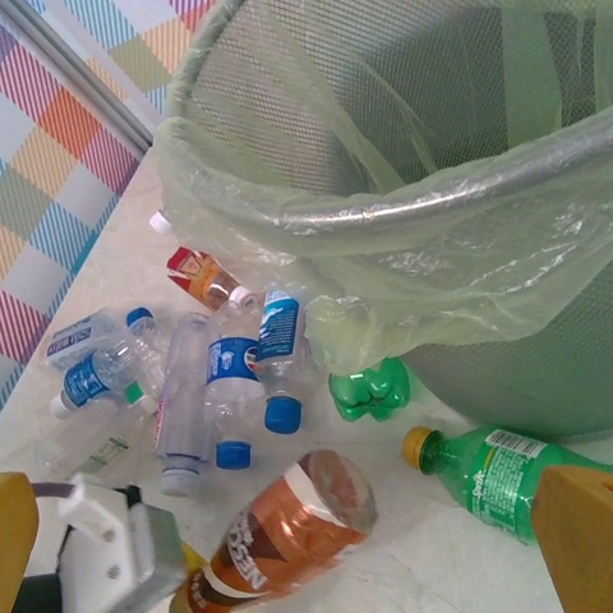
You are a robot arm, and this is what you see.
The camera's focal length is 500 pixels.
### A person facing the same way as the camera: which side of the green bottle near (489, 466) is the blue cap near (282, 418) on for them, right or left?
left

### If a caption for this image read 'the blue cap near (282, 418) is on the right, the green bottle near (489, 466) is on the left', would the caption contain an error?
yes

